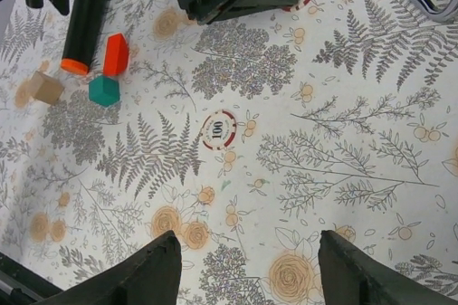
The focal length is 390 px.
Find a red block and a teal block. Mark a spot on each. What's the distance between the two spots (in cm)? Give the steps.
Red block: at (116, 59), depth ≈ 46.6 cm
Teal block: at (102, 87), depth ≈ 45.6 cm
Offset in the image plane ≈ 3.8 cm
Depth offset = 46.6 − 45.6 = 1.0 cm
Straight-line distance = √(offset in the image plane² + depth offset²) = √(3.8² + 1.0²) = 3.9 cm
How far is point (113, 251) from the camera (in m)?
0.432
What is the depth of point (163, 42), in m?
0.455
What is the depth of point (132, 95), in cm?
46.4
